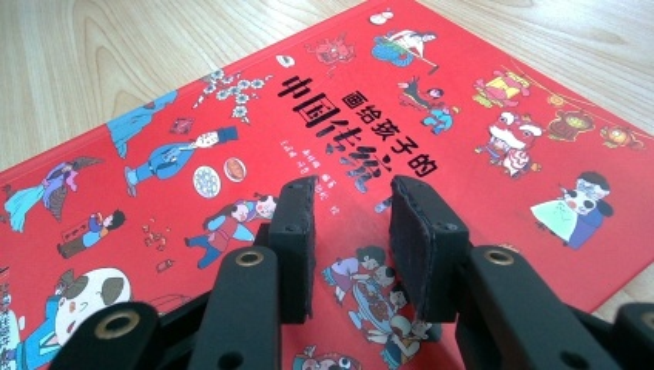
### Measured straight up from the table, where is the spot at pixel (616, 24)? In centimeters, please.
Its height is 0.0 cm.

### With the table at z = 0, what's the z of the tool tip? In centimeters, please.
I'd estimate 1.6 cm.

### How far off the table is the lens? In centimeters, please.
The camera is at 11.5 cm.

